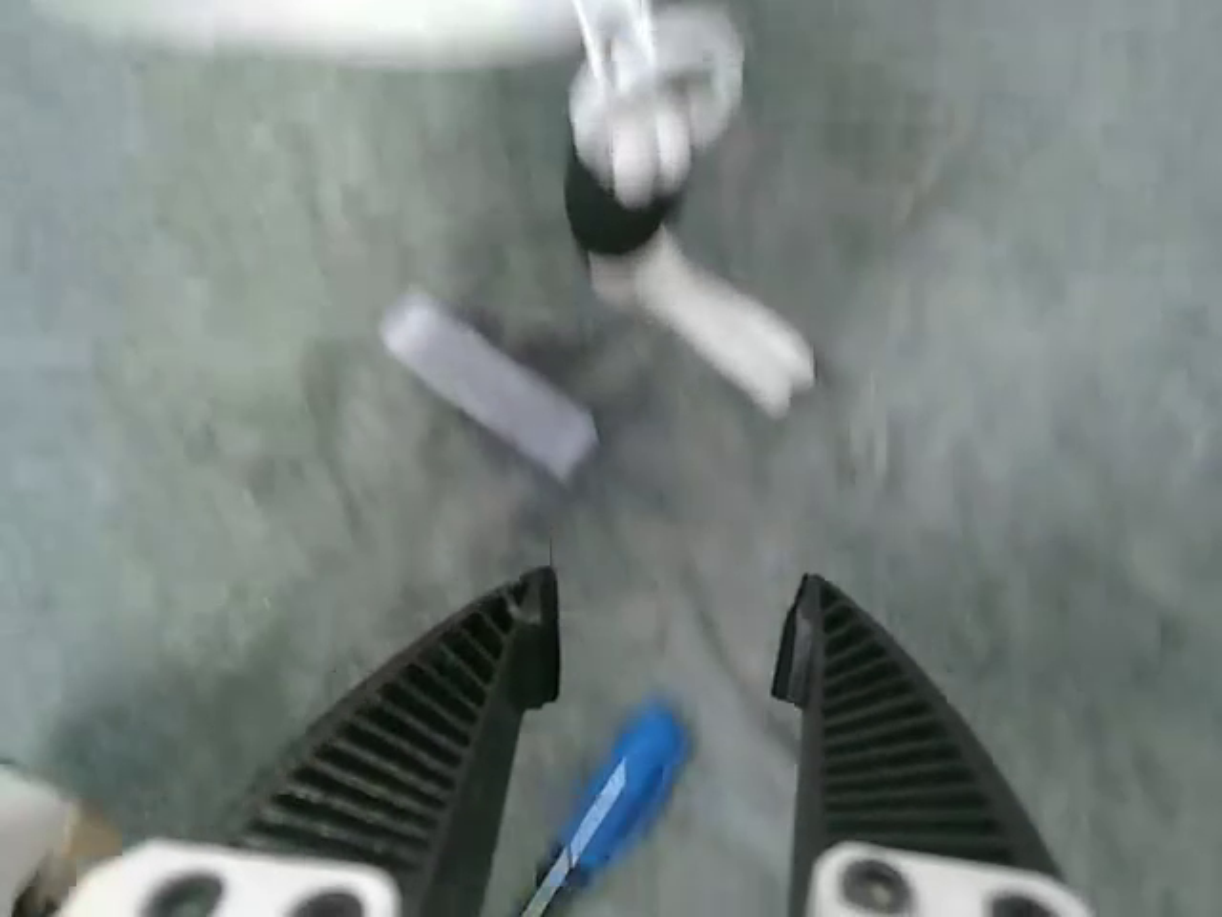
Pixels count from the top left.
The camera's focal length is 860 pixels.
How far would I have to move to get from the eraser at pixel [487, 388] to the blue pen at pixel [611, 809] in a straight line?
10.7 cm

Is the eraser small enough across to fit a 4 cm opening? (yes/no)
yes

